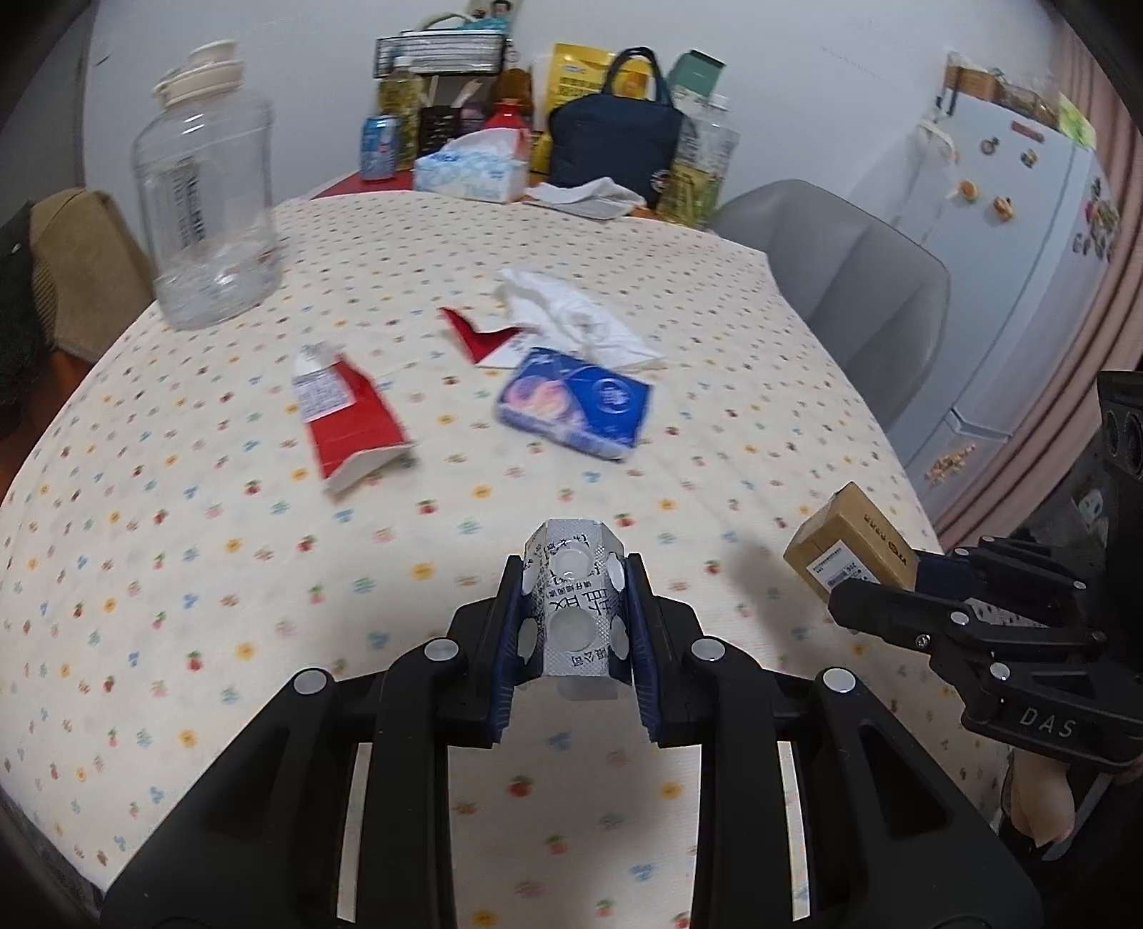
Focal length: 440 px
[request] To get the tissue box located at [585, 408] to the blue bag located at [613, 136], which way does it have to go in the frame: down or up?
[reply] Up
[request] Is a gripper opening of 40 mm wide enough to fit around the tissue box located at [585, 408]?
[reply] No
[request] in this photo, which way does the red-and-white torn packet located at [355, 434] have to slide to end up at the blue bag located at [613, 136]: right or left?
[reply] Right
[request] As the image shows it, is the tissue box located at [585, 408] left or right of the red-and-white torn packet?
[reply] Right
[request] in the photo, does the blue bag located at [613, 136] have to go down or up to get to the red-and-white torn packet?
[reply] Down
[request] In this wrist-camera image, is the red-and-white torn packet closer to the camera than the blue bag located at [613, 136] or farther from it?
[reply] Closer
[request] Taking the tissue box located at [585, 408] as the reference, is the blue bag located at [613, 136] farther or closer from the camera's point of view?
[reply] Farther
